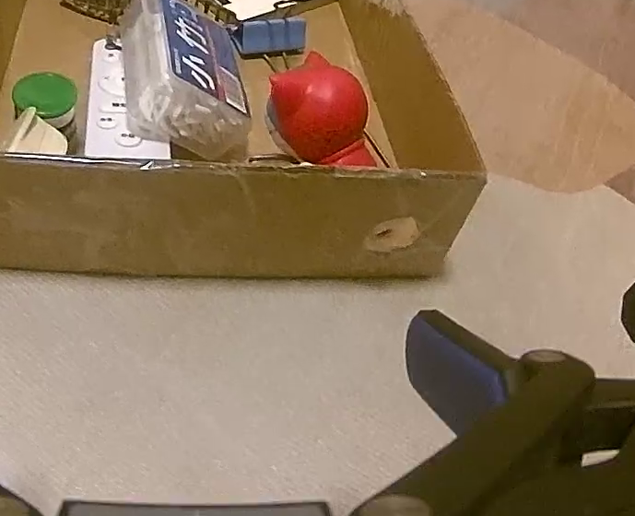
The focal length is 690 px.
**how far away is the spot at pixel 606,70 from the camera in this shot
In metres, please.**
0.475m.

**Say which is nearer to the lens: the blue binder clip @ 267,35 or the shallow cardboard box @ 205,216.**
The shallow cardboard box.

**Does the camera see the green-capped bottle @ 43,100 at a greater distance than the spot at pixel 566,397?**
Yes.

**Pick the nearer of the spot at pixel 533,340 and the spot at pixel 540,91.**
The spot at pixel 533,340.

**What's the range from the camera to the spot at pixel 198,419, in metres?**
0.246m.

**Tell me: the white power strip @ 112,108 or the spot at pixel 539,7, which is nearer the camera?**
The white power strip @ 112,108.

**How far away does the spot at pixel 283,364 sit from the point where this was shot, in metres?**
0.269m.

